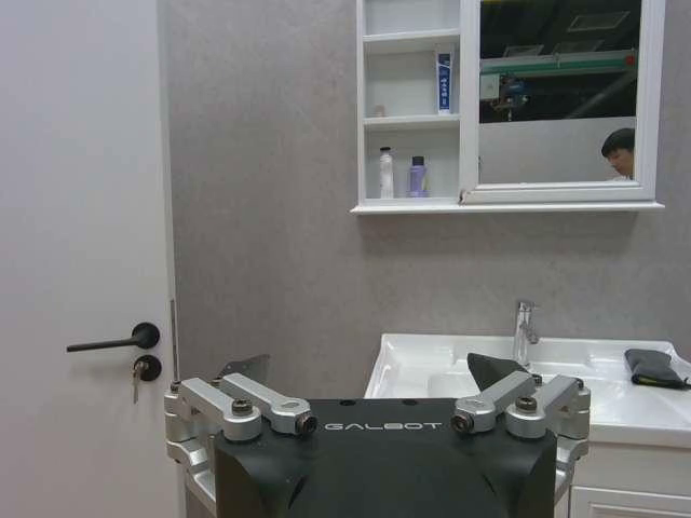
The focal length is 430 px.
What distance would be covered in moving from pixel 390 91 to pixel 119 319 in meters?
0.952

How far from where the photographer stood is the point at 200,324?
1.440m

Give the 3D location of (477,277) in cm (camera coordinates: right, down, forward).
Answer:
(39.0, 4.0, 126.1)

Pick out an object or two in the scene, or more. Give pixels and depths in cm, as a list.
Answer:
- cabinet (402,97): 124.9 cm
- blue-and-white tube (443,81): 118.4 cm
- white bottle (385,174): 121.3 cm
- purple bottle (418,176): 121.3 cm
- white washbasin (402,368): 121.5 cm
- dark towel (653,368): 105.8 cm

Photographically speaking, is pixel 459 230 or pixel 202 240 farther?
pixel 202 240

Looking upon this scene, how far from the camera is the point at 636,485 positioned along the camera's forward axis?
784mm

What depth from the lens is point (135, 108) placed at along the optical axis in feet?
2.521

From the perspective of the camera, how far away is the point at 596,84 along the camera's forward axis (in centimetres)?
107.6

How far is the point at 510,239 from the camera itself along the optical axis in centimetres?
123.5

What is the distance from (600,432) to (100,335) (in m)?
0.964

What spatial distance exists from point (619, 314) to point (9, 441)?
59.87 inches

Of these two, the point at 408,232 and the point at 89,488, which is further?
the point at 408,232

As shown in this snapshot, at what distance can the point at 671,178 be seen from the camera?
1.145m

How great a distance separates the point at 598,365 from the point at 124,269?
3.954ft

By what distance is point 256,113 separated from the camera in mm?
1338

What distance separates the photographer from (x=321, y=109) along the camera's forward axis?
129.9 centimetres

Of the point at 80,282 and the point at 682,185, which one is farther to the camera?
the point at 682,185

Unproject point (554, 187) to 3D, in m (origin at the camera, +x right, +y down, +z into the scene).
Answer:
(0.540, -0.202, 1.096)
